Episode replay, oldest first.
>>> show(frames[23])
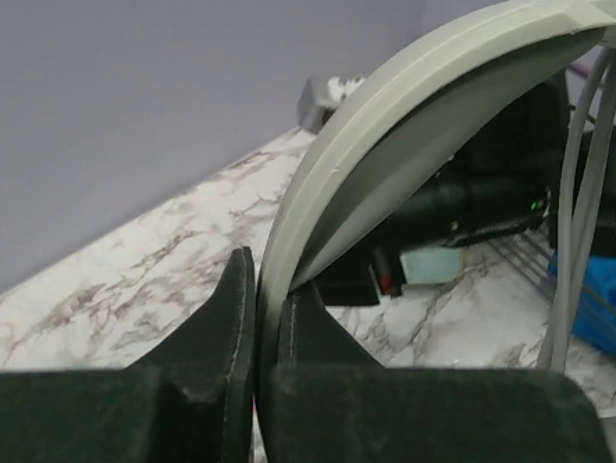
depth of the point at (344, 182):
11.2cm
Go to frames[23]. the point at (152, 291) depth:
74.6cm
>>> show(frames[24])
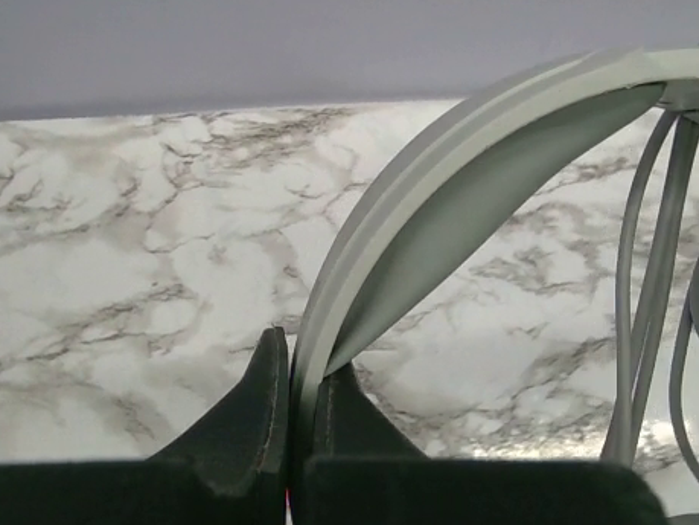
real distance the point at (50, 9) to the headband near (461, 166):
42.5cm
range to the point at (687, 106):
12.7cm
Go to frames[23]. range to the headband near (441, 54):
10.3cm
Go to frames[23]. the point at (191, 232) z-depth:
80.5cm
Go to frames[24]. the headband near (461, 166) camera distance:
11.0cm
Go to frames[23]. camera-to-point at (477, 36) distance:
10.3cm
